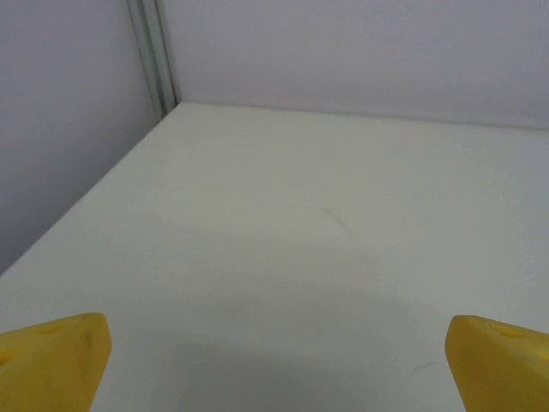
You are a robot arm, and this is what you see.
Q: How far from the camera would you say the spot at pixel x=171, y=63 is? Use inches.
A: 18.5 inches
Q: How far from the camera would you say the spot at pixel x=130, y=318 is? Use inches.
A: 8.5 inches
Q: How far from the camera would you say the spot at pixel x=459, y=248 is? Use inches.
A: 10.2 inches
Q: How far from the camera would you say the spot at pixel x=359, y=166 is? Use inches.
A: 13.6 inches
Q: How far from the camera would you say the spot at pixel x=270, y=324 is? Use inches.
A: 8.3 inches
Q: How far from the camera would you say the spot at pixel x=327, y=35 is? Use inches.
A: 16.3 inches
